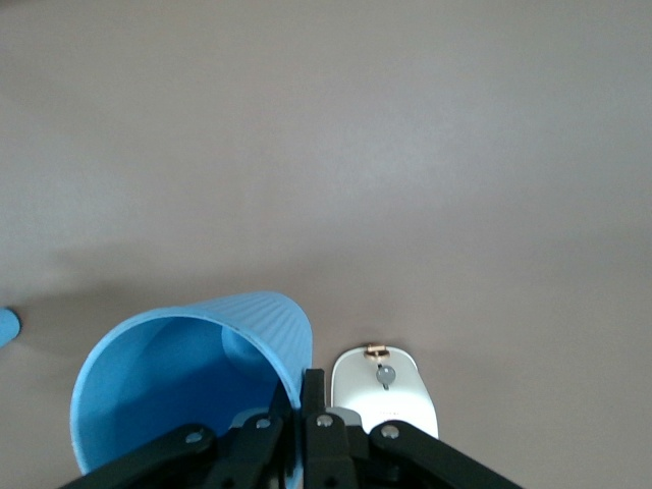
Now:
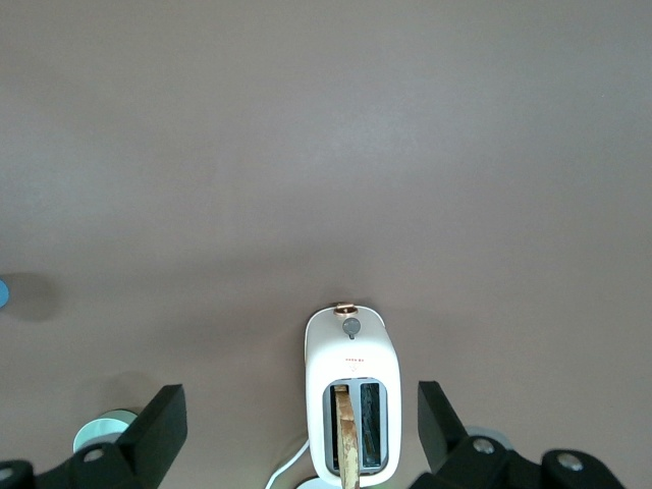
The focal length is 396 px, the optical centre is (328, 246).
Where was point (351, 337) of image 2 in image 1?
[386, 387]
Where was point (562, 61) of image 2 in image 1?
[613, 91]
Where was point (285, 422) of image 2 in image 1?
hidden
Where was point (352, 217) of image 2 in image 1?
[385, 253]
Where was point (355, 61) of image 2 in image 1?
[390, 91]
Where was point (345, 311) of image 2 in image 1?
[377, 354]
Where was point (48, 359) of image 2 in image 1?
[63, 393]
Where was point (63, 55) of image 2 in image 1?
[94, 84]
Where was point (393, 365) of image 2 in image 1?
[431, 417]
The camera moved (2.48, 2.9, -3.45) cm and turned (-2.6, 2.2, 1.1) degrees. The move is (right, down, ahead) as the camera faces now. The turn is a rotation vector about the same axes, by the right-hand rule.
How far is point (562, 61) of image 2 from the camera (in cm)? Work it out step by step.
Match in image 1: (613, 91)
Lens distortion: small
Without the rotation = (613, 91) rotated by (2.6, -2.2, -1.1) degrees = (593, 69)
Disparity in x = 593 - 562 = 31 px
Pixels from centre = 593 - 328 = 265 px
Depth = (focal length × move right - pixels from centre × move ahead) / disparity = (396 × 2.48 - 265 × (-3.45)) / 31 = (982.08 - (-914.25)) / 31 = 1896.33 / 31 = 61.2 cm
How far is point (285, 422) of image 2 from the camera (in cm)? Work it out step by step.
Match in image 1: hidden, so can't triangulate
Estimated depth ≈ 72.0 cm
